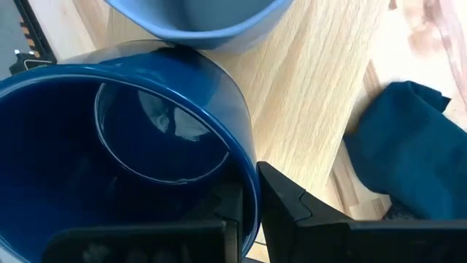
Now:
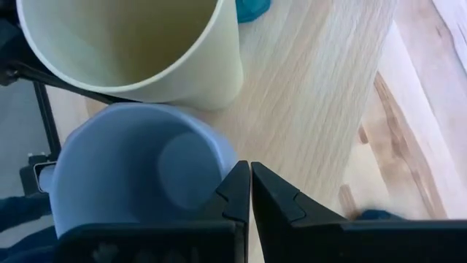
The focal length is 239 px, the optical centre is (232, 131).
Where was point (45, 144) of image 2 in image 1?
[31, 43]
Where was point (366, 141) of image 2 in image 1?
[395, 6]
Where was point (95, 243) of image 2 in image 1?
on the gripper
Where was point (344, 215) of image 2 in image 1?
[366, 91]
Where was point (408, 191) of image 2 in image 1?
[436, 59]
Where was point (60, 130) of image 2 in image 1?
[46, 27]
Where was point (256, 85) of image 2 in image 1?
out of view
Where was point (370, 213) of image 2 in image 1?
[394, 85]
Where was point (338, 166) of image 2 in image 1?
out of view
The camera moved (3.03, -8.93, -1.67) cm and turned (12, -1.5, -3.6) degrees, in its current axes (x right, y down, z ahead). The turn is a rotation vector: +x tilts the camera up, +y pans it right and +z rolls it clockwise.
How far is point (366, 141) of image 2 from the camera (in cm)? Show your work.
Match in image 1: (395, 6)
Lens distortion: small
With the camera's turn undone = (395, 6) rotated by (-12, 1.5, 3.6) degrees = (397, 72)
Parallax in y = 72 - 141 = -69 px
Pixels from centre = 72 - 131 = -59 px
Depth = (focal length * move down - pixels from centre * move ahead) / parallax = (239 * (-8.93) - (-59) * (-1.67)) / (-69) = (-2134.27 - 98.53) / (-69) = -2232.8 / (-69) = 32.4 cm
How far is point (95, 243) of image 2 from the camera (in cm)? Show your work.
Match in image 1: it moves with the camera, so can't triangulate
Estimated depth ≈ 3.5 cm
